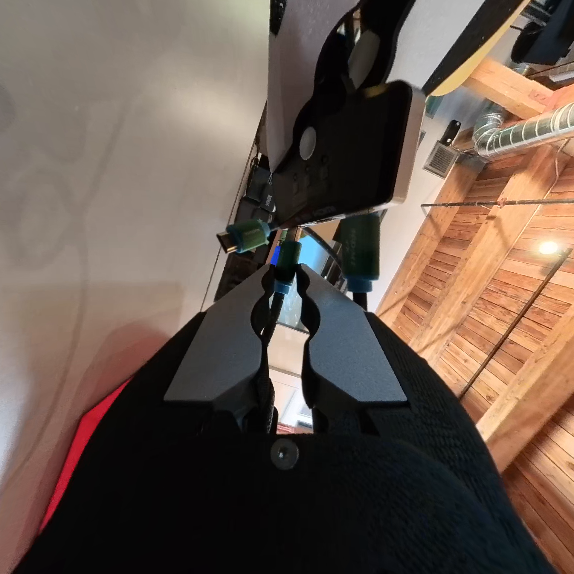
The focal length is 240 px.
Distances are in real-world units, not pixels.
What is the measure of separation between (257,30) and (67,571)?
17.27 inches

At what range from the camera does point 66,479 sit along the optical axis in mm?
204

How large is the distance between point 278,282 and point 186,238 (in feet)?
0.729

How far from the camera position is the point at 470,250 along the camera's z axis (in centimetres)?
284.7

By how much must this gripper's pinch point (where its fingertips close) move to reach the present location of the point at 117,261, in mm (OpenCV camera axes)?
(-128, -6, 29)

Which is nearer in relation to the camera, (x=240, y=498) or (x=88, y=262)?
(x=240, y=498)

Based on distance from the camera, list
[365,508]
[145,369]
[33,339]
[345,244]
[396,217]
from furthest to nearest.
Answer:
[396,217], [33,339], [345,244], [145,369], [365,508]

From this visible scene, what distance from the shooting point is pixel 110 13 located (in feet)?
0.354

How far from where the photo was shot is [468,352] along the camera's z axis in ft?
9.274

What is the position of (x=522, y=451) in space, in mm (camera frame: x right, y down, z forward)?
(2017, 1405, 2060)

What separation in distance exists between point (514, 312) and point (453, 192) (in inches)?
83.56

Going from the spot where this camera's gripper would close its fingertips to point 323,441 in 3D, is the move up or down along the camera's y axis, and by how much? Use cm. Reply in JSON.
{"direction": "down", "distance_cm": 4.7}

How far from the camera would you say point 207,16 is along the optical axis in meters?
0.181

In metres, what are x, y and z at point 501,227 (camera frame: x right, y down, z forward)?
(2.407, -0.663, 2.706)

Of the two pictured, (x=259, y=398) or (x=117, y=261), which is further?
(x=117, y=261)

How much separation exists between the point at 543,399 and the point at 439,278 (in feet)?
6.864

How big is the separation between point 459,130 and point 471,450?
4.694 m

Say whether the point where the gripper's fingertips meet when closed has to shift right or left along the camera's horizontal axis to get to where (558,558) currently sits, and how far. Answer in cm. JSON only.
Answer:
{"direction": "right", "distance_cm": 188.4}

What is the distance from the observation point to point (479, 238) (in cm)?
277.4

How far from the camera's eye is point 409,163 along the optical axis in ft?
0.279

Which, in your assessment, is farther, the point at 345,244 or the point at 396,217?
the point at 396,217

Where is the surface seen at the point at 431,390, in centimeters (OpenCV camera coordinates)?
(4.0, 2.9, 6.7)

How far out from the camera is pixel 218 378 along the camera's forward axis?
70 millimetres

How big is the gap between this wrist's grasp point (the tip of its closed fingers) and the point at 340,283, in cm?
415.3

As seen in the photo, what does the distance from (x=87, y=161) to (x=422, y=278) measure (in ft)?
15.136

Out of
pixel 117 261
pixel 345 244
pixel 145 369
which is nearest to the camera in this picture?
pixel 145 369

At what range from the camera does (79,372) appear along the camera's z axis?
0.609 ft
